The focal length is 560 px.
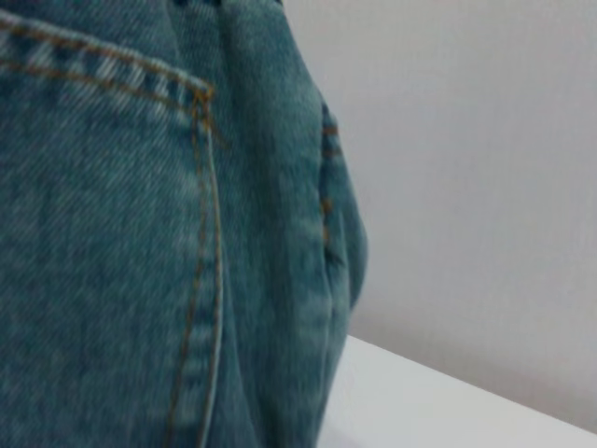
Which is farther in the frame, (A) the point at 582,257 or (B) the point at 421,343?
(B) the point at 421,343

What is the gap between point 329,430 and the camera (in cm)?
29.8

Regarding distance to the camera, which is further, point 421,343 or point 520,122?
point 421,343

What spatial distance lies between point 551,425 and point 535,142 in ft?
0.533

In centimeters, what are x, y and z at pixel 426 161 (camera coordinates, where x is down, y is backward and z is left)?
(-4.1, -35.7, -7.7)

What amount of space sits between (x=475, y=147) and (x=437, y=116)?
0.029 metres

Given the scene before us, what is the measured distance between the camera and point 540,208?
0.326 metres

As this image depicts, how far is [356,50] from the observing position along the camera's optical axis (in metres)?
0.364

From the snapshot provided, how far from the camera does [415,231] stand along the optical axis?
0.374 meters

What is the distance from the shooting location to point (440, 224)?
36.3cm

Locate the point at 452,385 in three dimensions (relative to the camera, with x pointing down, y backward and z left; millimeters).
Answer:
(99, -356, -93)

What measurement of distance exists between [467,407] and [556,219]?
0.120 m

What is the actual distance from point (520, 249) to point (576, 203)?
4.2 centimetres

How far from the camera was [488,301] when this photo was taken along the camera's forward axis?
358 millimetres

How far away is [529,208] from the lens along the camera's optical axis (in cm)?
33.0

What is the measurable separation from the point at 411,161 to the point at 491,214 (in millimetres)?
59

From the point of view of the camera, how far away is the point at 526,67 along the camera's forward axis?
0.311 meters

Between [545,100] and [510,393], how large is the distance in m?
0.183

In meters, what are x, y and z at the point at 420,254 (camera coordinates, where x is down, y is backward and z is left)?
(0.019, -0.376, -0.077)

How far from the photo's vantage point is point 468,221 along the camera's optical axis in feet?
1.154
